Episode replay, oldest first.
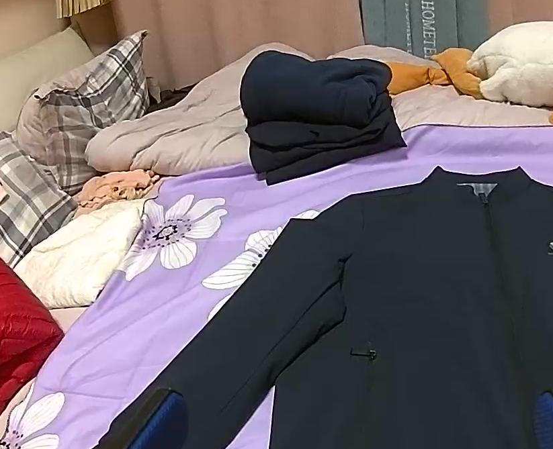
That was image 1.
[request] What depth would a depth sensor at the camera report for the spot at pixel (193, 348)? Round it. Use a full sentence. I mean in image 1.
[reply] The camera's distance to the spot at pixel (193, 348) comes out to 49 cm.
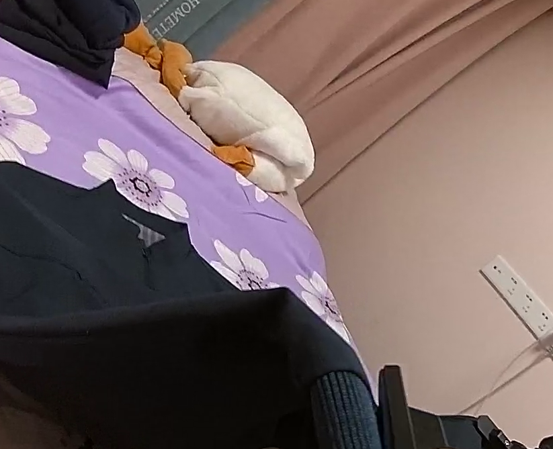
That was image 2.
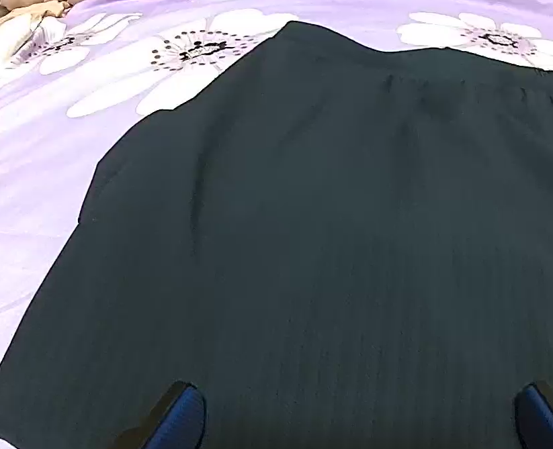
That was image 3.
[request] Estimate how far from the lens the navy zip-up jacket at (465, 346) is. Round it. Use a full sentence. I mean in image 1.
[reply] From the lens, the navy zip-up jacket at (465, 346) is about 40 cm away.
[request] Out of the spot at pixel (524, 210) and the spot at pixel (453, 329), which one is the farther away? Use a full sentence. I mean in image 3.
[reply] Between the spot at pixel (524, 210) and the spot at pixel (453, 329), the object deeper in the scene is the spot at pixel (524, 210).
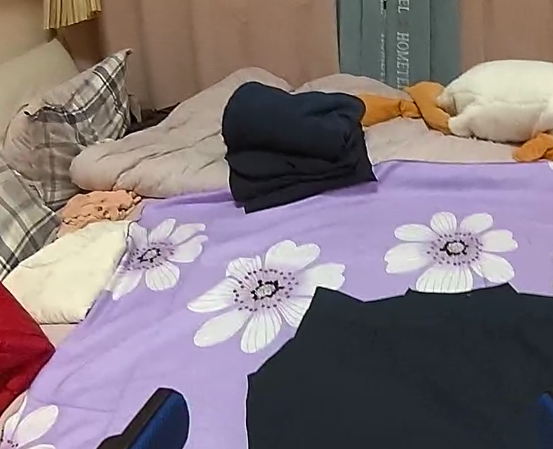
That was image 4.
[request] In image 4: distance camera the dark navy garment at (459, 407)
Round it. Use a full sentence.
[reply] Relative to the camera, the dark navy garment at (459, 407) sits at a depth of 40 cm.
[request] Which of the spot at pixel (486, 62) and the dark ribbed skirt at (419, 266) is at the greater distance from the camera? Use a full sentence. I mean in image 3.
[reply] Comparing the spot at pixel (486, 62) with the dark ribbed skirt at (419, 266), the object at greater depth is the spot at pixel (486, 62).
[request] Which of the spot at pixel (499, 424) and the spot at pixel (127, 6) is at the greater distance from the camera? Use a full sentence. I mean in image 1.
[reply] Of the spot at pixel (499, 424) and the spot at pixel (127, 6), the one farther from the camera is the spot at pixel (127, 6).
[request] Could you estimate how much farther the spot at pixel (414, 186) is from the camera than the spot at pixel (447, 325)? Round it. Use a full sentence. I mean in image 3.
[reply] Subtracting the depth of the spot at pixel (447, 325) from that of the spot at pixel (414, 186) gives 5 cm.
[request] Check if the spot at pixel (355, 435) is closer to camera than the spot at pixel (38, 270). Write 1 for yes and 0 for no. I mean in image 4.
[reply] 1
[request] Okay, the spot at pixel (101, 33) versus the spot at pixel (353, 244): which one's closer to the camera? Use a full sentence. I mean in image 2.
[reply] The nearer to the camera, of the spot at pixel (101, 33) and the spot at pixel (353, 244), is the spot at pixel (101, 33).
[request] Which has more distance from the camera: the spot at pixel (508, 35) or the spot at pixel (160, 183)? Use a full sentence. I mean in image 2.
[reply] Between the spot at pixel (160, 183) and the spot at pixel (508, 35), the object deeper in the scene is the spot at pixel (508, 35).
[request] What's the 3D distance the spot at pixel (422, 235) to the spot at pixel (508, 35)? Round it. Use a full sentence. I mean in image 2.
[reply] The Euclidean distance from the spot at pixel (422, 235) to the spot at pixel (508, 35) measures 124 cm.
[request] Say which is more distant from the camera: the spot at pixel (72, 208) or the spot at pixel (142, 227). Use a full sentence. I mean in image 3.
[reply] As for the spot at pixel (72, 208) and the spot at pixel (142, 227), the farther away is the spot at pixel (72, 208).
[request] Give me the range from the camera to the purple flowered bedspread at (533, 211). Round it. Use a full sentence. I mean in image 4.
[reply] Seen from the camera, the purple flowered bedspread at (533, 211) lies at a depth of 74 cm.
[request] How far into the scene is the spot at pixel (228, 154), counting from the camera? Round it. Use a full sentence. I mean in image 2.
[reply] Along the camera's viewing axis, the spot at pixel (228, 154) is 108 cm out.
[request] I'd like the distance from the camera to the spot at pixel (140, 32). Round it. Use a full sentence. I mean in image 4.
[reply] The spot at pixel (140, 32) appears at a camera distance of 157 cm.
